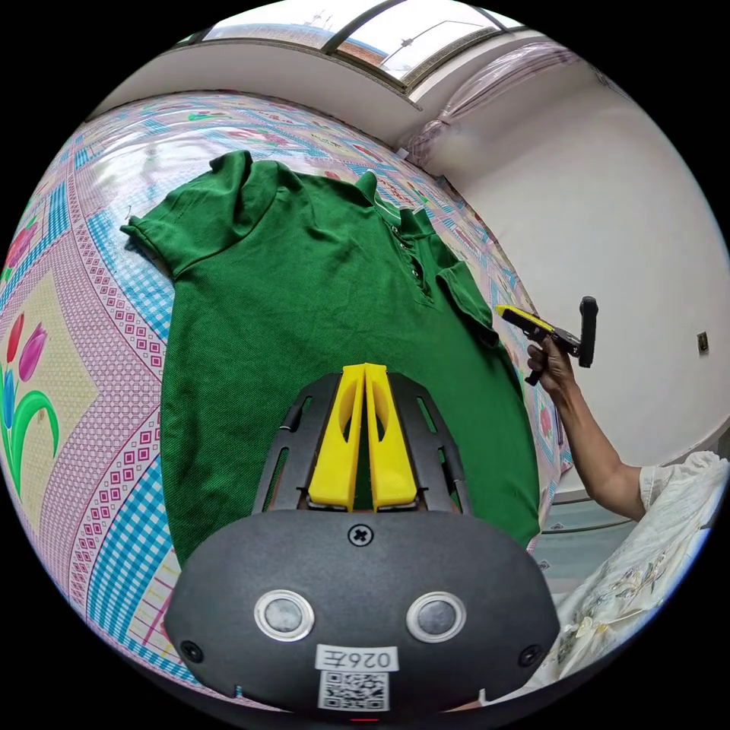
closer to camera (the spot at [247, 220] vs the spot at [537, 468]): the spot at [247, 220]
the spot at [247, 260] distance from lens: 156 millimetres
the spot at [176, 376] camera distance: 99 millimetres
